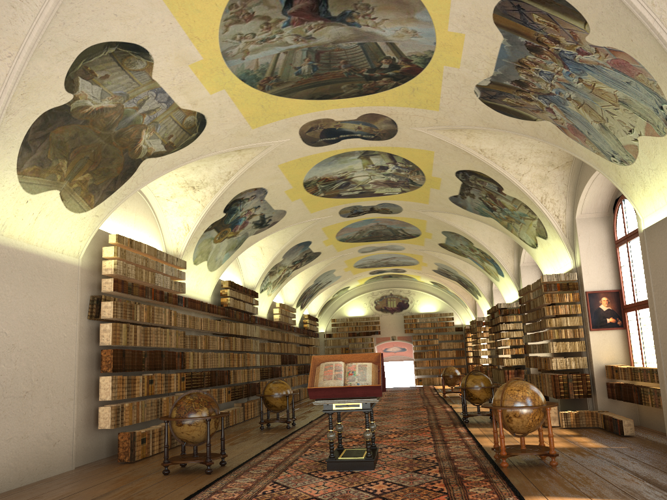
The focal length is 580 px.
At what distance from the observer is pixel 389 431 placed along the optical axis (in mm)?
14743

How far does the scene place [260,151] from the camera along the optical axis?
1460 cm

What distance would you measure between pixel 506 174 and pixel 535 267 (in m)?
8.92

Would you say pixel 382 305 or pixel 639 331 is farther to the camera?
pixel 382 305

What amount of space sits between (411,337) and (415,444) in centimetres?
2833

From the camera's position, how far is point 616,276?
14644mm

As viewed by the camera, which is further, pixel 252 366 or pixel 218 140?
pixel 252 366

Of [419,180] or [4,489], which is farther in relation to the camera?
[419,180]

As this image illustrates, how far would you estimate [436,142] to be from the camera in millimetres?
14552

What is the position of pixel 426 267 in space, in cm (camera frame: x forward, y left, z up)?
(3421, -554, -38)

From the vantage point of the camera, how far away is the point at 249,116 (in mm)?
12641

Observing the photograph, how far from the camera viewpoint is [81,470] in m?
11.1

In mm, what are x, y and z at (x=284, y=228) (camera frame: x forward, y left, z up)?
(22261, 1870, 1261)

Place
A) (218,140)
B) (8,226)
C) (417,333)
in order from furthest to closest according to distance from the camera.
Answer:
(417,333)
(218,140)
(8,226)

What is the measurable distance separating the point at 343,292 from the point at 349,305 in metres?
1.01

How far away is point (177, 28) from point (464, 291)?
3134 cm

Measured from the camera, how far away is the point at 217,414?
10.6m

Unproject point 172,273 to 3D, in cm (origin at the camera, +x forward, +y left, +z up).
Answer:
(1537, 427, -31)

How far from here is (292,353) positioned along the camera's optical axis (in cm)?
3285

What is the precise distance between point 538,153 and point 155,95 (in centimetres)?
902

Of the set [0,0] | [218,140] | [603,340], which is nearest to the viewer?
[0,0]

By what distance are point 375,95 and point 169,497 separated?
344 inches

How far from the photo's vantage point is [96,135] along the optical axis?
34.4 feet
